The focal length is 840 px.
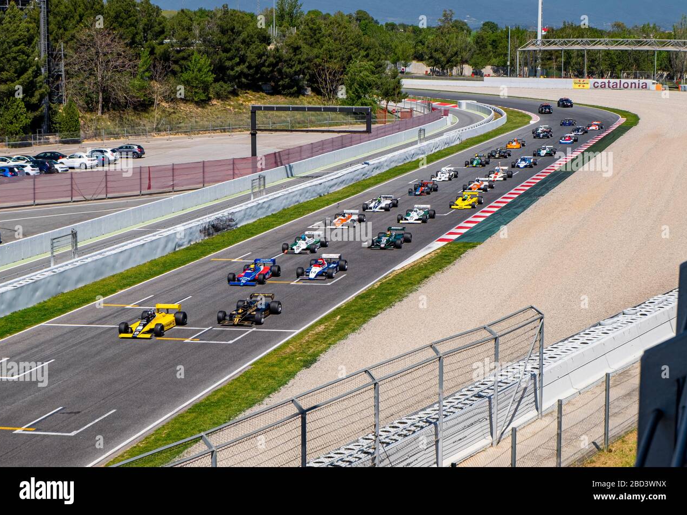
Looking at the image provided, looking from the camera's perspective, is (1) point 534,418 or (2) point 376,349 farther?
(2) point 376,349

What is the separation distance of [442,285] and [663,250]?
978 centimetres

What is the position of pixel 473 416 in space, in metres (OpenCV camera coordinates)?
(2.30, 2.81, 14.79)

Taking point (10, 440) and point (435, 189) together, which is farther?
point (435, 189)

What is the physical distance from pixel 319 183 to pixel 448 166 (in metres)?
11.5

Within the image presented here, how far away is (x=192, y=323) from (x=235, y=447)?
10857mm

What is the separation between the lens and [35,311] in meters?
27.9

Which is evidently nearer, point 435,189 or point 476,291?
point 476,291

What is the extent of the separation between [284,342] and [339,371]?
10.5 feet

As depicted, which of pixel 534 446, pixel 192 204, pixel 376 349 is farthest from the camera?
pixel 192 204

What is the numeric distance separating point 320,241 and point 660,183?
22.2m

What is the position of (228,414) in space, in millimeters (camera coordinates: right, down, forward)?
(-2600, 3541, 18919)

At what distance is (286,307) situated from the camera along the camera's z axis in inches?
1084

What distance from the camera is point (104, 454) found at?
17.0 metres

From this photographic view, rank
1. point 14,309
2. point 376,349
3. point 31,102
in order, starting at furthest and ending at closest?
point 31,102 → point 14,309 → point 376,349

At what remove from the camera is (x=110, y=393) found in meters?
20.3

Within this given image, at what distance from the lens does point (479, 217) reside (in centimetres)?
4091

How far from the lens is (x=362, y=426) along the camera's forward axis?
15.4 m

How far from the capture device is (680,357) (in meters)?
5.29

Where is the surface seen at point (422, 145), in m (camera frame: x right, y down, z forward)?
(5.69, -8.06, 60.26)

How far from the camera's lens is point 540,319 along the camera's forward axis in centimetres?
1543

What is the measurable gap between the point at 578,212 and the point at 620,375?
75.1ft

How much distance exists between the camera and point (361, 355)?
880 inches
